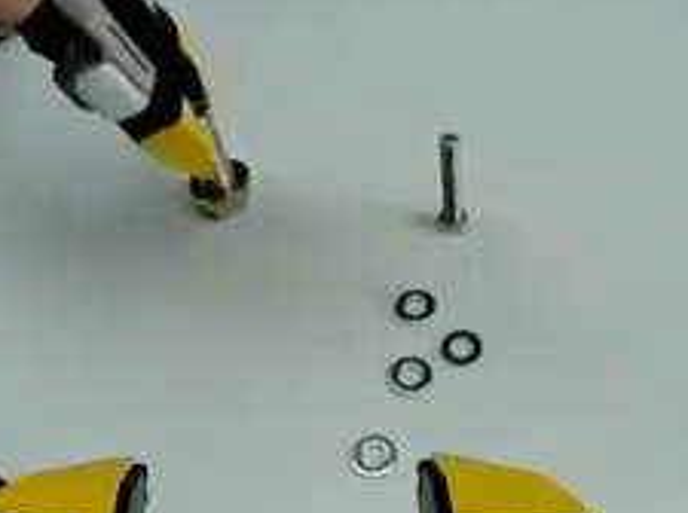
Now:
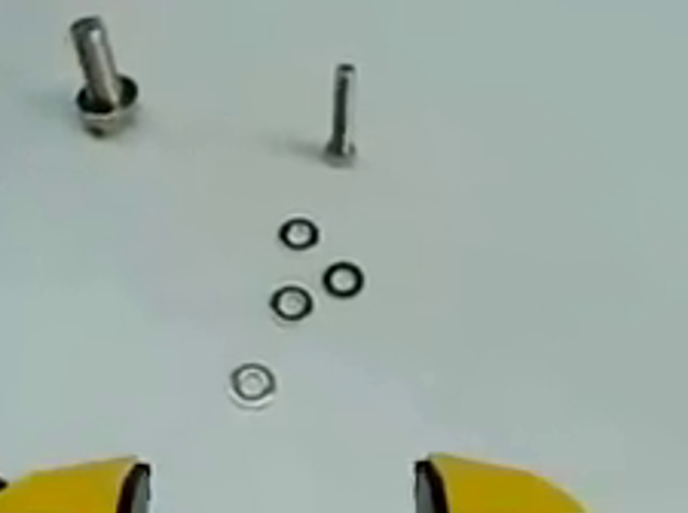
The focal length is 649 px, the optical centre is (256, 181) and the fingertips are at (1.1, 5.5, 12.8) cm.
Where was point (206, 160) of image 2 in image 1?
[319, 238]
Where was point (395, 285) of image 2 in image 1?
[513, 348]
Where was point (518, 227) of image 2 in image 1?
[631, 279]
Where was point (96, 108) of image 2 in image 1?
[208, 193]
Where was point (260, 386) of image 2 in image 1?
[382, 457]
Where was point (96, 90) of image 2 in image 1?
[207, 175]
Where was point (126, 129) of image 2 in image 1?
[239, 212]
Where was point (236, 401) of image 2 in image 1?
[358, 473]
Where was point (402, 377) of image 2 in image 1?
[522, 438]
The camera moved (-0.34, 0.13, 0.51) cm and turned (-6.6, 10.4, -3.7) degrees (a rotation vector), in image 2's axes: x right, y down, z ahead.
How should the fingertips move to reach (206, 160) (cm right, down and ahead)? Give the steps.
Match in image 1: (319, 238)
Lens distortion: small
With the camera's turn undone = (319, 238) rotated by (6.6, -10.4, 3.7) degrees = (199, 163)
Shift in x = 199 - 206 = -7 px, too small to triangulate
Depth by eye: about 34.5 cm
Right of the camera = (x - centre x) * depth / focal length = (206 - 256) * 34.5 / 649 = -2.7 cm
Down from the camera = (y - centre y) * depth / focal length = (160 - 181) * 34.5 / 649 = -1.1 cm
From the fingertips = (right, down, depth) - fingertips = (-2.7, -1.1, 34.5) - (1.1, 5.5, 12.8) = (-3.8, -6.6, 21.7) cm
If I closed now, would that point be between the fingertips? no
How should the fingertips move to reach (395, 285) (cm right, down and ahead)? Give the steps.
Match in image 1: (513, 348)
Lens distortion: too large to triangulate
Depth by eye: about 28.9 cm
Right of the camera: about 6.4 cm
Down from the camera: about 4.8 cm
From the fingertips = (right, down, depth) - fingertips = (6.4, 4.8, 28.9) - (1.1, 5.5, 12.8) = (5.3, -0.7, 16.1) cm
If I closed now, would that point be between the fingertips? no
